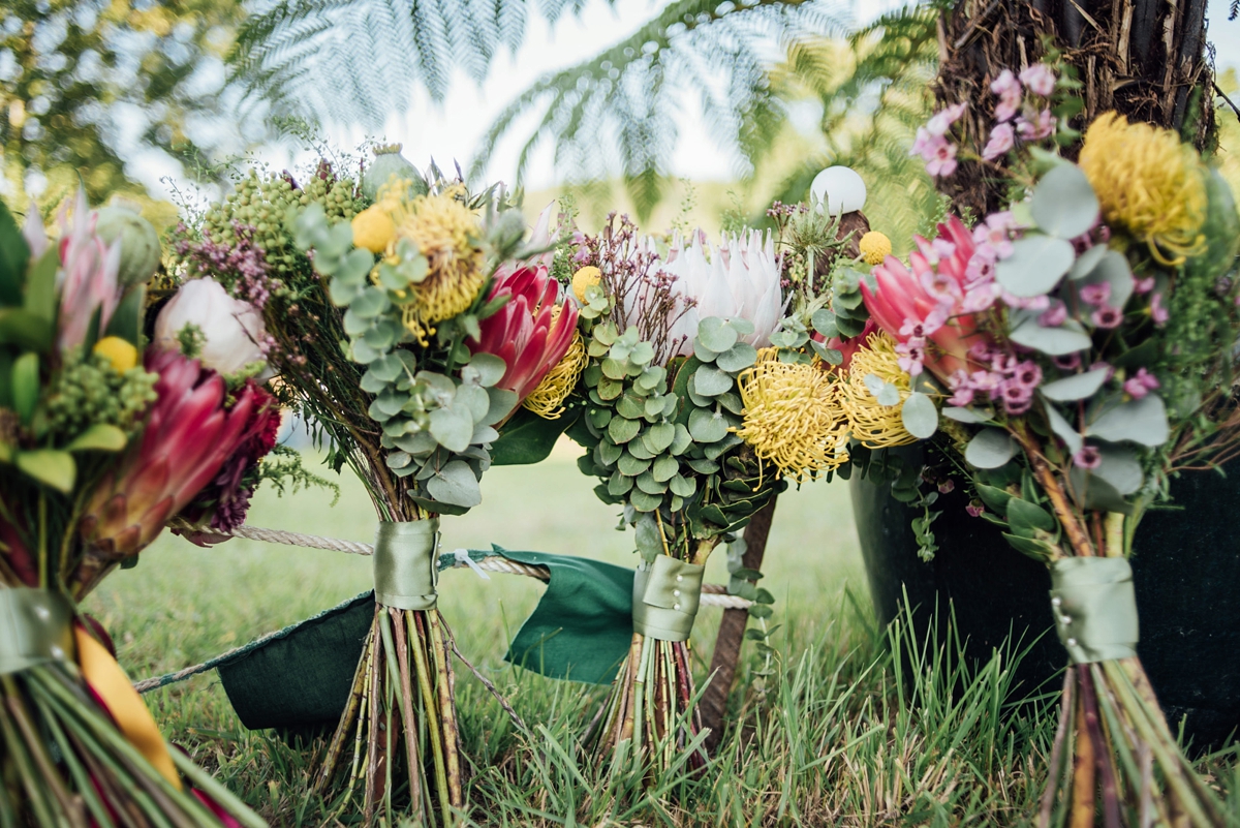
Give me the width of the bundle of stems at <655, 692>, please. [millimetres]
The bundle of stems at <655, 692>: about 74 millimetres.
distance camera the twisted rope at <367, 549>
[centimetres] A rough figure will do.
I'd say 80 centimetres.
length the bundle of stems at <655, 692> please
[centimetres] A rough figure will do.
It's 22 centimetres long.
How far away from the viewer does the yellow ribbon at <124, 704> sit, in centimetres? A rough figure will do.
55 centimetres, roughly.
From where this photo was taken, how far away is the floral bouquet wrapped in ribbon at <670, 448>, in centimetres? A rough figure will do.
The depth is 78 centimetres.
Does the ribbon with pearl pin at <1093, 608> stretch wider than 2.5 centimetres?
yes
